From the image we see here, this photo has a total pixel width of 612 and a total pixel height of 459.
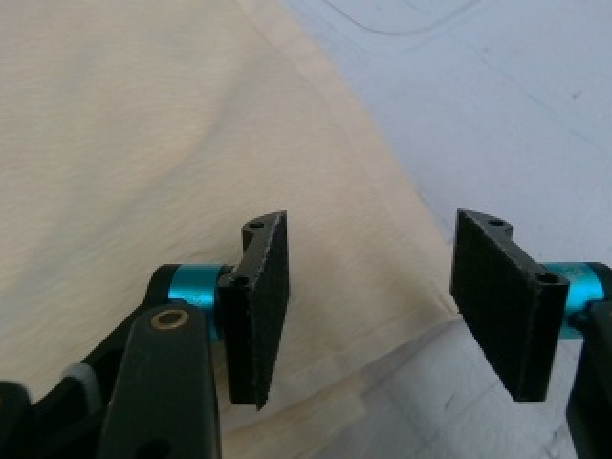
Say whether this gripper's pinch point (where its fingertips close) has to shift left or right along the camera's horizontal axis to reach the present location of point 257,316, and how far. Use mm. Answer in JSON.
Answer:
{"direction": "left", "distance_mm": 24}

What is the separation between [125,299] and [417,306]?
0.095 m

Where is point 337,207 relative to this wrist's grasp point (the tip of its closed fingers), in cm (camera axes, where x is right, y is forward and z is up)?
(-0.4, 3.2, 1.4)

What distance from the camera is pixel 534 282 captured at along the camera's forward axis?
6.8cm

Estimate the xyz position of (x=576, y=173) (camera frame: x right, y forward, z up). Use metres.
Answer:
(0.093, 0.138, 0.019)

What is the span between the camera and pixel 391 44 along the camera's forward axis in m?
0.171

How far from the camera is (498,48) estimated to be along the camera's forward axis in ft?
0.535

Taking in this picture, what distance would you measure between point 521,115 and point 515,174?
0.085 ft

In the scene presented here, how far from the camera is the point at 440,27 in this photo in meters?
0.171

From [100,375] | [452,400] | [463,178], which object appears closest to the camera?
[100,375]

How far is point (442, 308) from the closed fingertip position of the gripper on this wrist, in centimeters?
3.5

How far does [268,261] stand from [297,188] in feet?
0.222

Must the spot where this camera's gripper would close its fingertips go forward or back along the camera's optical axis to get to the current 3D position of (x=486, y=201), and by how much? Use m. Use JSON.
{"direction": "forward", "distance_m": 0.026}

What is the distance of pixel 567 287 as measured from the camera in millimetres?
66

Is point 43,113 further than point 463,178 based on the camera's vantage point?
Yes

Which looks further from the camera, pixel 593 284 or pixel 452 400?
pixel 452 400

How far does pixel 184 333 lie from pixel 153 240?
0.300 feet

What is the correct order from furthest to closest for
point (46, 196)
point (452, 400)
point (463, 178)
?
point (46, 196), point (463, 178), point (452, 400)

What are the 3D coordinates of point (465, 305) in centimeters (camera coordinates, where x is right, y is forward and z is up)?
(3.7, 9.3, -1.7)

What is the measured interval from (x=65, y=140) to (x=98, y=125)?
0.014m

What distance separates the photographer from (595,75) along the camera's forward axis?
0.152 metres

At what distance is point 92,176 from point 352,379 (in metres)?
0.123

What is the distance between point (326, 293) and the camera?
5.21 inches

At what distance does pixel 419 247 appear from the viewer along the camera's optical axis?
13.5 cm

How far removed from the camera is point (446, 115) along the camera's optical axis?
0.504ft

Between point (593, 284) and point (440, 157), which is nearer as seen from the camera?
point (593, 284)

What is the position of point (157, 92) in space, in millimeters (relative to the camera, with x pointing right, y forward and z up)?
(-62, 177, 57)
